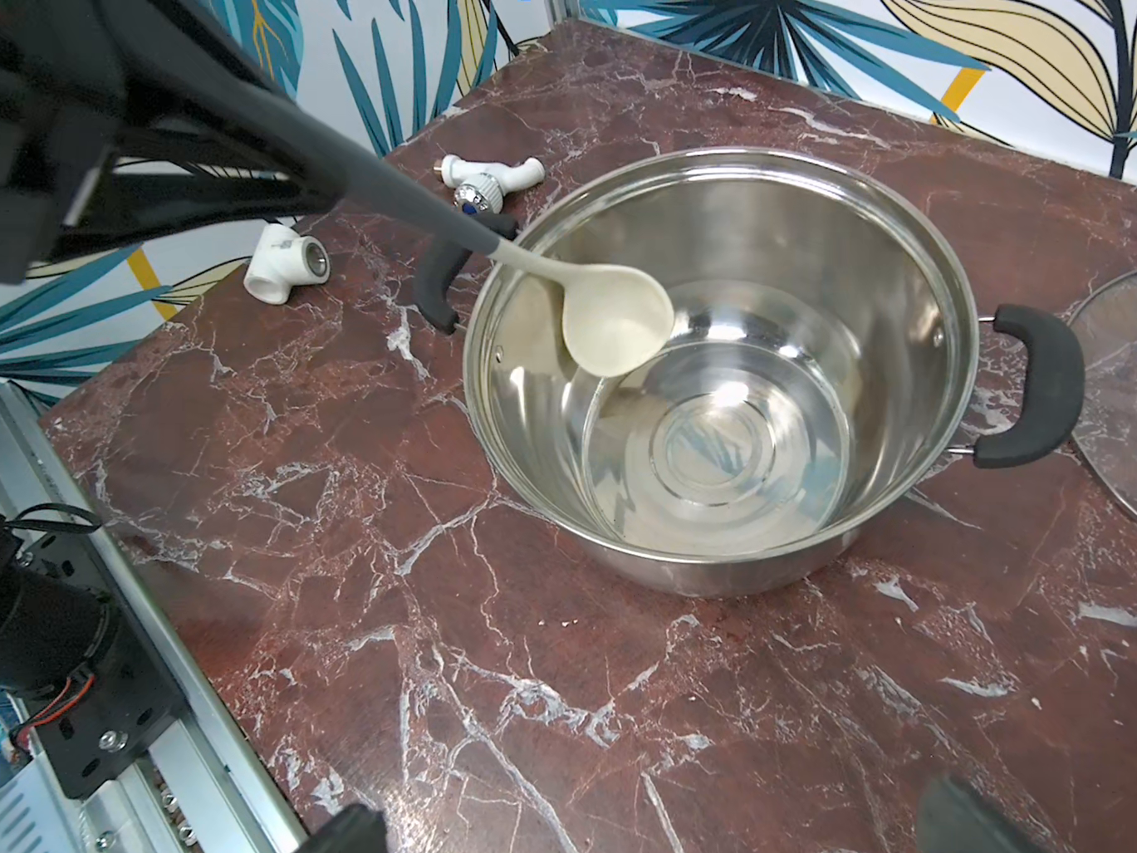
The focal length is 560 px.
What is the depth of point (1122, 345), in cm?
38.7
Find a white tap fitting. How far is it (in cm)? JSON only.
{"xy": [477, 181], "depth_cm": 50.9}
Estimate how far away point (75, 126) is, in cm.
10.7
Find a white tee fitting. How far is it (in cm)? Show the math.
Location: (290, 261)
Edge pixels: (274, 304), (303, 236)
Size in the image = √((303 - 274)² + (304 - 236)²) = 74 px
True size ≈ 6.5 cm
Depth = focal length × true size / size in the image = 560 × 6.5 / 74 = 49.2 cm
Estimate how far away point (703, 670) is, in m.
0.326
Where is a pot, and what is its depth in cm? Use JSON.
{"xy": [716, 468], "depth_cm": 38.4}
